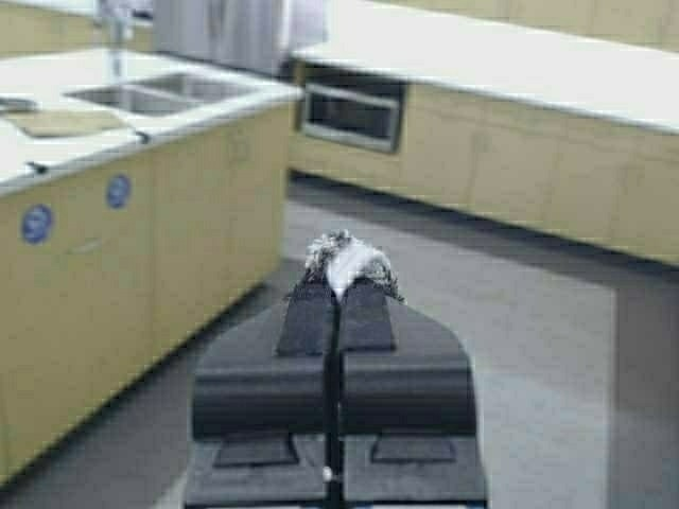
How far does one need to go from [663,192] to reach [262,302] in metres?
2.119

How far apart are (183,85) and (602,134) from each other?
6.891ft

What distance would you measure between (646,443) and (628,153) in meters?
1.710

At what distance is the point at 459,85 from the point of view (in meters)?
3.642

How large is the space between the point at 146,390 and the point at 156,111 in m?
0.919

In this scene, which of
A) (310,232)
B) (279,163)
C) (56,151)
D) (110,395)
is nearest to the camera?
(56,151)

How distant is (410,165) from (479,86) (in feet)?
1.951

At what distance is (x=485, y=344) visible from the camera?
2.699 meters

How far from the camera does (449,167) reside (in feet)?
12.536

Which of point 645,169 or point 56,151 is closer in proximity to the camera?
point 56,151

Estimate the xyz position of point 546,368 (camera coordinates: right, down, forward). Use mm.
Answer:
(690, 498, 2583)

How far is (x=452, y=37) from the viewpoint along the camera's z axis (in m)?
3.816

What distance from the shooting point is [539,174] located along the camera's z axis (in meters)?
3.656

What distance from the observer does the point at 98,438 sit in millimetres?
1935

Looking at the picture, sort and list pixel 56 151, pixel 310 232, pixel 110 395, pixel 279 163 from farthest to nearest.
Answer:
1. pixel 310 232
2. pixel 279 163
3. pixel 110 395
4. pixel 56 151

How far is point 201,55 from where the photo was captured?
3762 mm

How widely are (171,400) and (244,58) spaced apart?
2150 millimetres

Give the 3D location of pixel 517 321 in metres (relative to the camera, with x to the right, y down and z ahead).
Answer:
(0.647, 0.359, 2.902)

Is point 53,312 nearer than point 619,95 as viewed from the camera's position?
Yes

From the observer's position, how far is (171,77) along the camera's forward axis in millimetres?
2513

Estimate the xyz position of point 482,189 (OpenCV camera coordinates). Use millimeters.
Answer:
(651, -270, 3798)

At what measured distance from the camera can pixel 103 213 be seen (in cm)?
173.6

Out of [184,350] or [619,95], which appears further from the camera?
[619,95]
